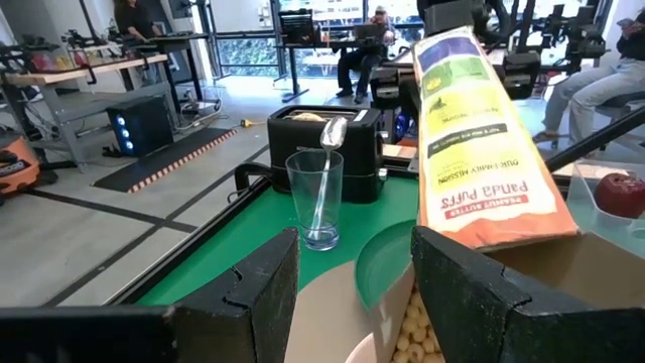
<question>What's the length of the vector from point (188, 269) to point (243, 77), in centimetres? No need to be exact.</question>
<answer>518 cm.</answer>
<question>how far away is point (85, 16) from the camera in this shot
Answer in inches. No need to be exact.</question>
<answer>133 in.</answer>
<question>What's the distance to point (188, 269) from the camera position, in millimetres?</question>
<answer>509 mm.</answer>
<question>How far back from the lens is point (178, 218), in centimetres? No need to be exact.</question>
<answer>222 cm.</answer>
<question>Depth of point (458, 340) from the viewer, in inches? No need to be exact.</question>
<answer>3 in.</answer>
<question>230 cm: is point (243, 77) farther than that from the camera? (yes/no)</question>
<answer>Yes.</answer>
